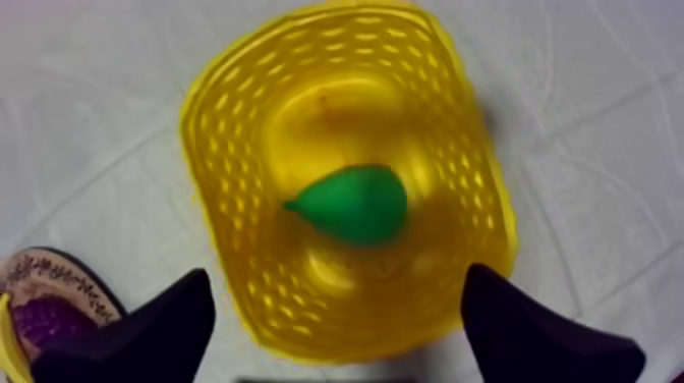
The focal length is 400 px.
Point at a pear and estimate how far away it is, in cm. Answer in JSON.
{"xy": [352, 204], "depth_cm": 26.8}
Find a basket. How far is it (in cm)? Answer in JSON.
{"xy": [336, 92], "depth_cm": 32.0}
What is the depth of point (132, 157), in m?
0.340
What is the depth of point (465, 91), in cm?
21.1
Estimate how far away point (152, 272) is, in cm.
33.9
